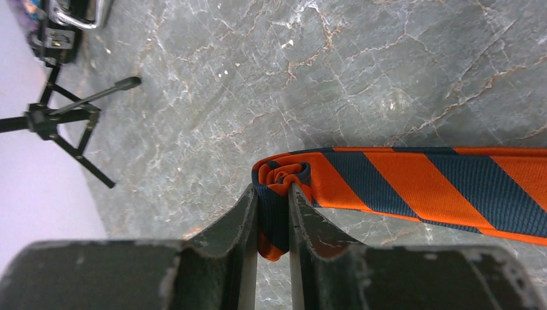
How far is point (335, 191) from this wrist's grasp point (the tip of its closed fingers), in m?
0.04

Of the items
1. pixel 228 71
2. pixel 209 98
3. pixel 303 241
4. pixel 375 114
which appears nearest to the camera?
pixel 303 241

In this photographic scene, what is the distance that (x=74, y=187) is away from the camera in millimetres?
504

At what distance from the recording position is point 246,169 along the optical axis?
0.726 feet

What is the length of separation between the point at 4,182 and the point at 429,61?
0.60 meters

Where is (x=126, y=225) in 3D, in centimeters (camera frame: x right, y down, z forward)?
(-22.0, 10.1, 40.4)

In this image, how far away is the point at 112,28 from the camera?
28.6 cm

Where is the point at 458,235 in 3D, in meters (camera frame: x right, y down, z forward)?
(0.092, 0.040, 0.141)

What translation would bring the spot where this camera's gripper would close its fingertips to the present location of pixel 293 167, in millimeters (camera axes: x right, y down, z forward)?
(10, -12, 4)

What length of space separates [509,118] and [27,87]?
25.57 inches

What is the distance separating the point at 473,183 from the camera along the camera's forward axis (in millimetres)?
122

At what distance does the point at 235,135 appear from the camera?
0.716 feet

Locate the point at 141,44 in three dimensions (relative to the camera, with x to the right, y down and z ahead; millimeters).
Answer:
(-129, -106, 262)

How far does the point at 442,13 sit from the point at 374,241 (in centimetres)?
12.6

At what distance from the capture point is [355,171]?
15.2 centimetres

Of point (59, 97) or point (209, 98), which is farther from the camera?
point (59, 97)

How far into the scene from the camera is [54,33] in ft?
0.98

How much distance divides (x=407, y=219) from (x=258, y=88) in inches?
4.90

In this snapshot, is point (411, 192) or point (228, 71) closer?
point (411, 192)

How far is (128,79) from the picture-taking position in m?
0.27

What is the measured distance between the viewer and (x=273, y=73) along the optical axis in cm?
18.2

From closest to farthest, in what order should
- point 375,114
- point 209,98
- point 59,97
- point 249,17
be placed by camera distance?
point 375,114
point 249,17
point 209,98
point 59,97

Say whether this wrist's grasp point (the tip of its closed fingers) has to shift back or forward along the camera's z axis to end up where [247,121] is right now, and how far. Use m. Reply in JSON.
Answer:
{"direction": "forward", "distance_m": 0.058}

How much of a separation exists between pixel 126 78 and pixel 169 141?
0.07 meters

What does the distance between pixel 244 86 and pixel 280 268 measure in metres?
0.15

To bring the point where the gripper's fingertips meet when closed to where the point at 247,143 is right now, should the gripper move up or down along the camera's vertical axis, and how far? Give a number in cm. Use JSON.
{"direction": "up", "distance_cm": 2.8}

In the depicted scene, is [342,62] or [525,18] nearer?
[525,18]
